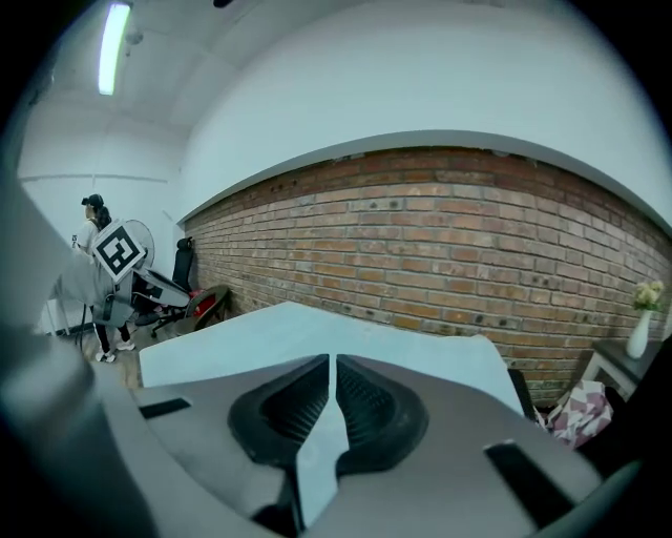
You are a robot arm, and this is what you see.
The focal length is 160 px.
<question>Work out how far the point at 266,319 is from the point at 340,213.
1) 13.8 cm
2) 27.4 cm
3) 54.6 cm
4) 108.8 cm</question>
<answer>3</answer>
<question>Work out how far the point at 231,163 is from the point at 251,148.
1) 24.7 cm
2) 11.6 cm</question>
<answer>1</answer>
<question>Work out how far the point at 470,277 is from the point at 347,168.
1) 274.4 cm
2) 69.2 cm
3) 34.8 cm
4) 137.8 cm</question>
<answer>2</answer>
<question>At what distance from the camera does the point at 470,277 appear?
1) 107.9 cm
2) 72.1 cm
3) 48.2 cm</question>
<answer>3</answer>
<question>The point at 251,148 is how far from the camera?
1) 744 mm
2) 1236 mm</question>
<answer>1</answer>
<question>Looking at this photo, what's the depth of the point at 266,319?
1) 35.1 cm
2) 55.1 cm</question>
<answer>2</answer>
